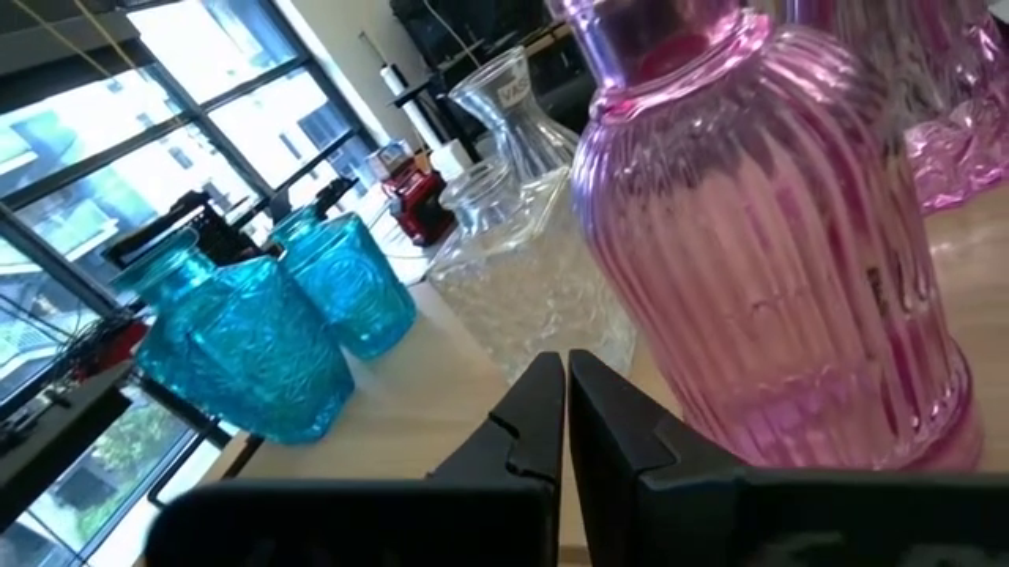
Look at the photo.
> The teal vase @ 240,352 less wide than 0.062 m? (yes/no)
no
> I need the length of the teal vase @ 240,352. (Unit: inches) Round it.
5 in
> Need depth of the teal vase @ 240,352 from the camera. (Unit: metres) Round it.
0.25 m
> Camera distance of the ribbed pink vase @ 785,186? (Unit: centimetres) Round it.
8 cm
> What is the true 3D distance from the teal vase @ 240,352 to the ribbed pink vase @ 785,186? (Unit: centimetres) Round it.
26 cm
